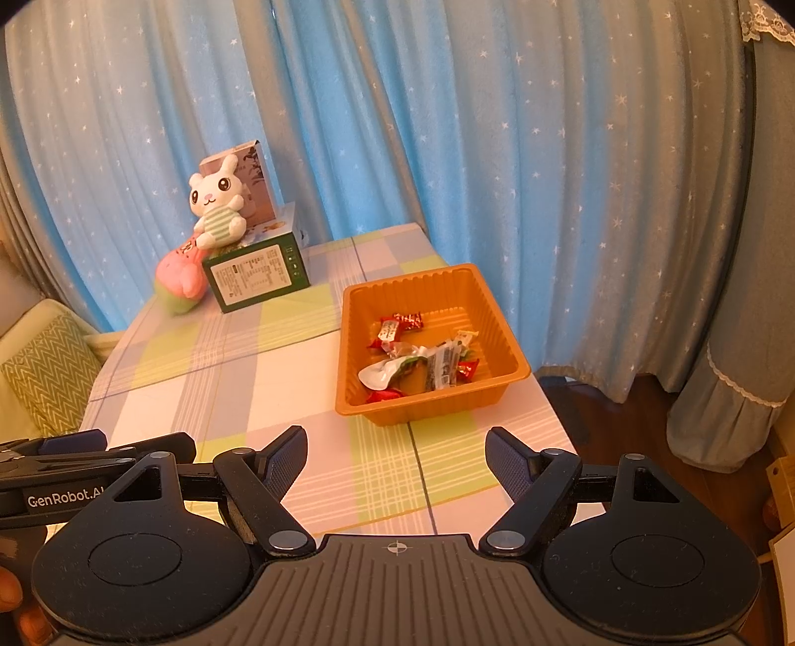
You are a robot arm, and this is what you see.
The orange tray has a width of 21.8 cm.
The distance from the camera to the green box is 71.7 cm.
